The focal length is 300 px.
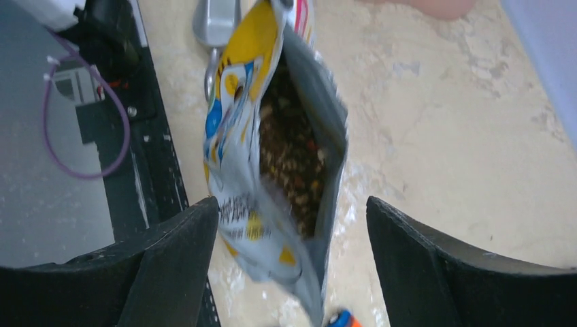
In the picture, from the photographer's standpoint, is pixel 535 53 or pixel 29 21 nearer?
pixel 29 21

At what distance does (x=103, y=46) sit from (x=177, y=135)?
0.15 m

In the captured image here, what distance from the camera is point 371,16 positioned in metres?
0.57

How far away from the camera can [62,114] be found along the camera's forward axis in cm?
45.5

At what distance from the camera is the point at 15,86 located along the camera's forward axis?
45.6 centimetres

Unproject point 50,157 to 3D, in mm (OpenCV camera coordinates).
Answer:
(-366, -15, 439)

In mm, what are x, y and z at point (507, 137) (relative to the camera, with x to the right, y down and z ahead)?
(398, -55, 544)

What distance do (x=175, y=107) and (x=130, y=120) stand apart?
0.07 metres

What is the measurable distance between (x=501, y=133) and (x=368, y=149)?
26.3 centimetres

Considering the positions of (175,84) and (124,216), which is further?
(175,84)

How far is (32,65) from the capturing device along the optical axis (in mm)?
466

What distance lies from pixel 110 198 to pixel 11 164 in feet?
0.50

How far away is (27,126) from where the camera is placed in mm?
445

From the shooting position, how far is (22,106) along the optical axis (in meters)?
0.45

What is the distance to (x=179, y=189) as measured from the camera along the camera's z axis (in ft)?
1.49

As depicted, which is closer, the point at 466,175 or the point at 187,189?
the point at 187,189

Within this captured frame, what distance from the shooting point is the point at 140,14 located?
0.51 metres
